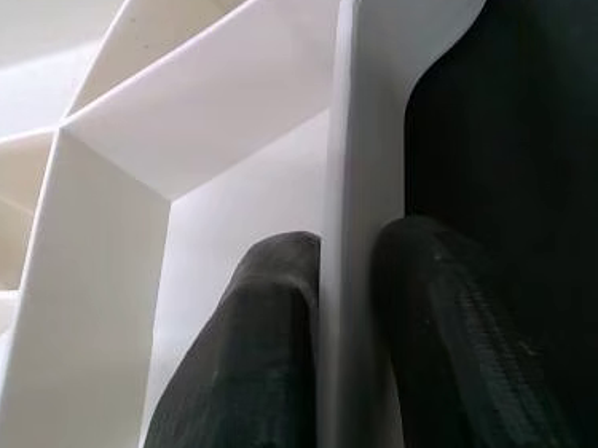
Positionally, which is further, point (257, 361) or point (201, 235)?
point (201, 235)

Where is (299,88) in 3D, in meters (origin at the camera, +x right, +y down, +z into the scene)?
(0.000, -0.028, 0.131)

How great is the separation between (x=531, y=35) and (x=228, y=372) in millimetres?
93

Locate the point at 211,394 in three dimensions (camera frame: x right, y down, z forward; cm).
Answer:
(-0.8, 1.6, 6.2)

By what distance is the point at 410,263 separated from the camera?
7.8cm

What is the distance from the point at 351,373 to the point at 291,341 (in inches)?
0.46

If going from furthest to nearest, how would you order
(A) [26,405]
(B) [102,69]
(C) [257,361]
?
(B) [102,69]
(A) [26,405]
(C) [257,361]

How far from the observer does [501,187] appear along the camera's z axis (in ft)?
0.373

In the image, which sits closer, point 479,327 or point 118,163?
point 479,327

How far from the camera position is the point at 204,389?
0.063 meters

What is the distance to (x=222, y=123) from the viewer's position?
137 millimetres

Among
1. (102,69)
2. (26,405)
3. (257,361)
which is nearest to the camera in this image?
(257,361)

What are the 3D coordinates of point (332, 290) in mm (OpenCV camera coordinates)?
(4, 8, 76)

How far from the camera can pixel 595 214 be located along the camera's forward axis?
0.105m

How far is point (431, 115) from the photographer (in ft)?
0.410

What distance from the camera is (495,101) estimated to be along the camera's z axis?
0.395 feet

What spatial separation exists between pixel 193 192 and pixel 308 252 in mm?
75

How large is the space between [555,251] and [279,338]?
0.191 ft

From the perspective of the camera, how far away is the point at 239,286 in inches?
3.12

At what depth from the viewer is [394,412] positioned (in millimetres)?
89

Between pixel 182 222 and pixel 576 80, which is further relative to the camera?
pixel 182 222

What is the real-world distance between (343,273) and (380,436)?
0.022m

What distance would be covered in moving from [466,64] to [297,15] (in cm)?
3.5
